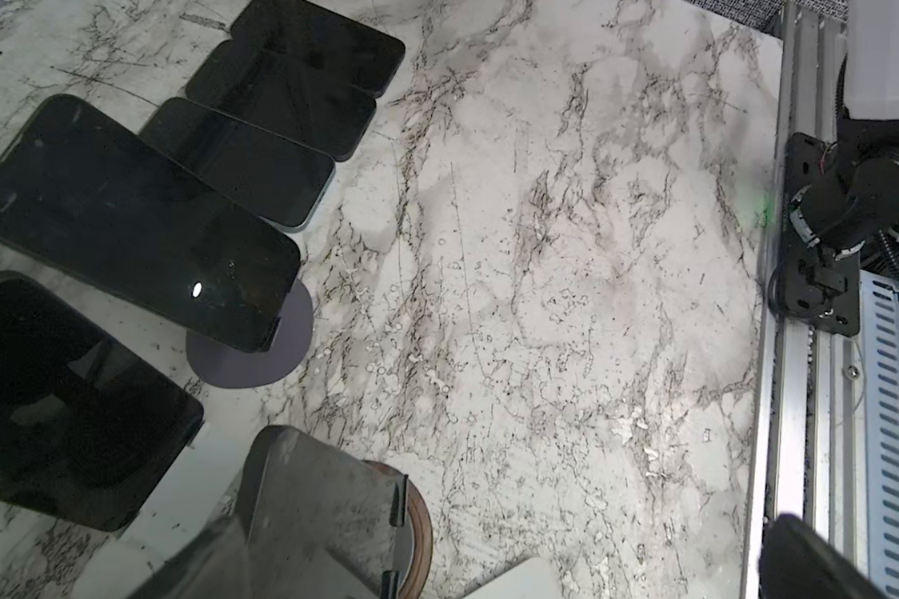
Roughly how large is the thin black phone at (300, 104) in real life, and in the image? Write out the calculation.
True size ≈ 15.0 cm
Opposite edges: (203, 63), (364, 131)
Apparent size = √((364 - 203)² + (131 - 63)²) = 175 px
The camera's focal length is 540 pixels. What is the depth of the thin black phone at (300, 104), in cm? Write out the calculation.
Distance = focal length × true size / apparent size = 540 × 15.0 / 175 = 46.3 cm
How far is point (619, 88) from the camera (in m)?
0.550
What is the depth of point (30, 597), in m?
0.294
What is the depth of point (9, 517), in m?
0.308
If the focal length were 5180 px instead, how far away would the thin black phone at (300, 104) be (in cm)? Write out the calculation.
Distance = focal length × true size / apparent size = 5180 × 15.0 / 175 = 444.0 cm
